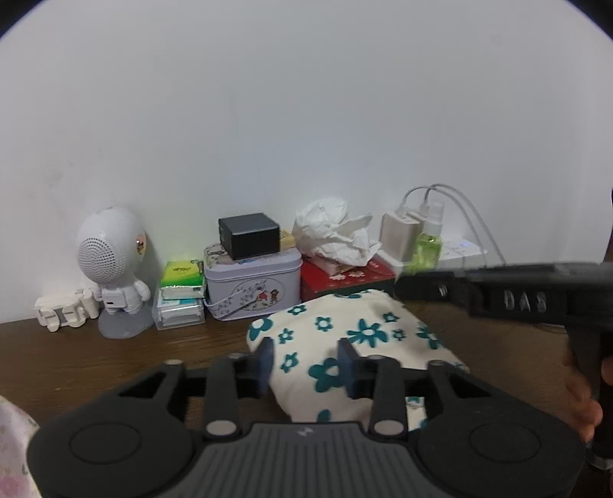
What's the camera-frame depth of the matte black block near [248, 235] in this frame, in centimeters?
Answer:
About 27.9 centimeters.
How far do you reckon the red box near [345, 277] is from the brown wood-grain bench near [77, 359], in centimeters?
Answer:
About 31.1 centimeters.
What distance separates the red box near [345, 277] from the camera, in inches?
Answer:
About 12.5 inches.
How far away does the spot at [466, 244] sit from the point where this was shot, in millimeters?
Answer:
About 442 millimeters.
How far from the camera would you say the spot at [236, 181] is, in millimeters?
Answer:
About 301 millimeters.
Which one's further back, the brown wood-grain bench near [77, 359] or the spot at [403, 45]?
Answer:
The spot at [403, 45].
